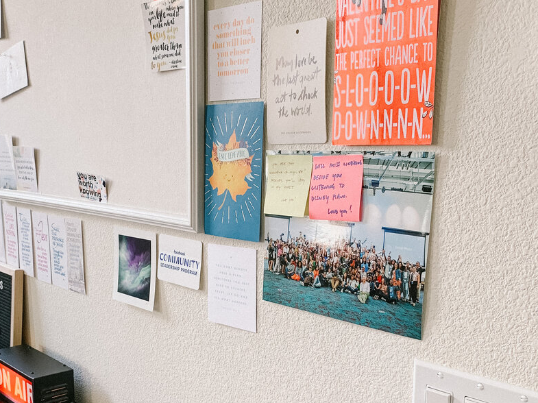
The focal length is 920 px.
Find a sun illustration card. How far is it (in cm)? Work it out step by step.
Position in the image: (234, 168)
Endpoints: (232, 238), (236, 103)
Apparent size = sqrt((236 - 232)**2 + (238 - 103)**2) = 135 px
Real size ~ 14.1 cm
Distance = focal length * real size / apparent size = 920 * 14.1 / 135 = 96.1 cm
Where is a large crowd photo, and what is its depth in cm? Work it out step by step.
Position in the image: (360, 251)
Endpoints: (291, 306), (434, 182)
Apparent size = sqrt((434 - 291)**2 + (306 - 182)**2) = 189 px
Real size ~ 17.2 cm
Distance = focal length * real size / apparent size = 920 * 17.2 / 189 = 83.7 cm
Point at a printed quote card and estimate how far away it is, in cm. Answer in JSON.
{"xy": [387, 43], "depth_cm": 79.0}
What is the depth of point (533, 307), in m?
0.733
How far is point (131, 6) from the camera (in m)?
1.063
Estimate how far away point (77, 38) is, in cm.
118.4
